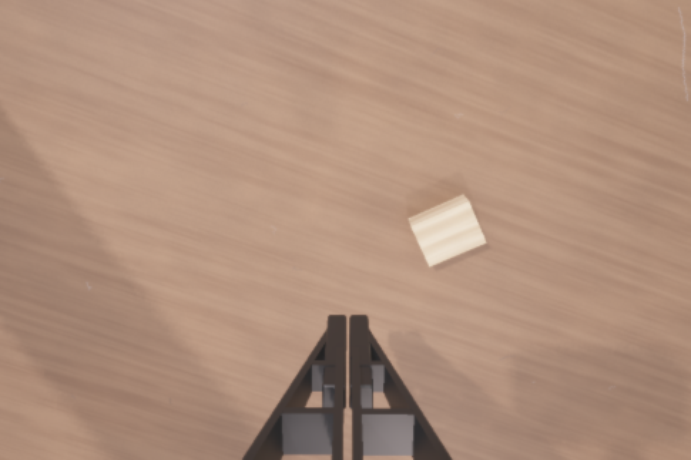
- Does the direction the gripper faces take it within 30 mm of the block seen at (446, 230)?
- No.
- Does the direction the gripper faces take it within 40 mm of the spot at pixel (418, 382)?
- No.
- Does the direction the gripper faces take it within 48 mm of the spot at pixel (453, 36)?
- No.
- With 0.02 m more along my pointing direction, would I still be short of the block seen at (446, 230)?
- Yes.
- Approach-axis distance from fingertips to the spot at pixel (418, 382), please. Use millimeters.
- 58 mm.
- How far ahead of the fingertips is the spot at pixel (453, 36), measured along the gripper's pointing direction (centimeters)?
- About 6.1 cm, forward only.
